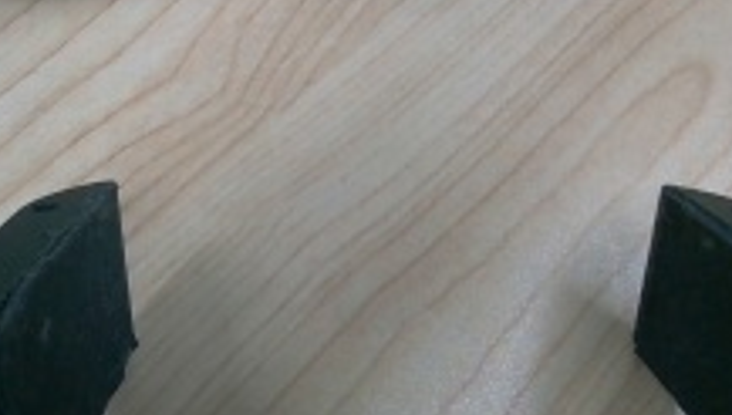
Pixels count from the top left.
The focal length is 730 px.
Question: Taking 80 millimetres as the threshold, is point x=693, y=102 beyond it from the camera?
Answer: Yes.

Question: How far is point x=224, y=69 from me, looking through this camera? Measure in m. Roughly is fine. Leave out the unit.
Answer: 0.12

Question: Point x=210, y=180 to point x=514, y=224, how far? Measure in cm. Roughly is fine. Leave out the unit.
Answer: 5

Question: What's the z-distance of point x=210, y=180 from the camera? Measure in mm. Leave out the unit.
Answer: 113

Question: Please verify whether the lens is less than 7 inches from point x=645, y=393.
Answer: Yes.

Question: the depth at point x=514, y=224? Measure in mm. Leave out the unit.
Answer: 112

